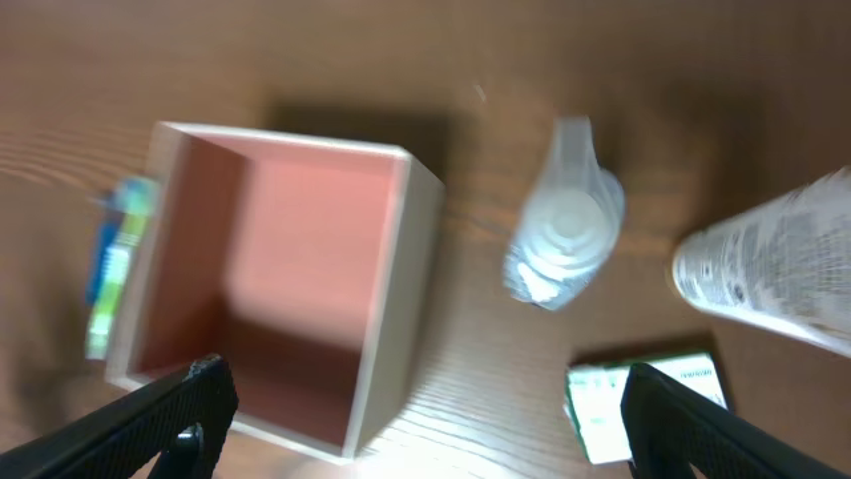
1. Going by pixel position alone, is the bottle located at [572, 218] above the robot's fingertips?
yes
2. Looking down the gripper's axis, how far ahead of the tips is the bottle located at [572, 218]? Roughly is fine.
11 cm
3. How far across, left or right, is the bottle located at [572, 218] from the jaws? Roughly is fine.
7 cm to the right
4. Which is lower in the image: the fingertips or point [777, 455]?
point [777, 455]
